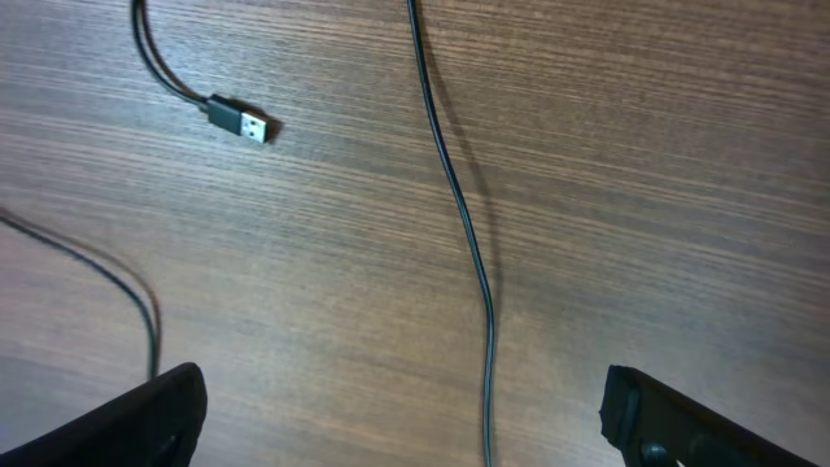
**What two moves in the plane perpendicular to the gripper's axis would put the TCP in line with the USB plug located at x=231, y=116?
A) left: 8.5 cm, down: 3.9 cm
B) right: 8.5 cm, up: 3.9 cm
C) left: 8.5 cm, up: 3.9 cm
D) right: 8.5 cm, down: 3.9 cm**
C

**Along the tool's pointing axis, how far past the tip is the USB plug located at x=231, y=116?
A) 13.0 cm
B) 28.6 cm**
A

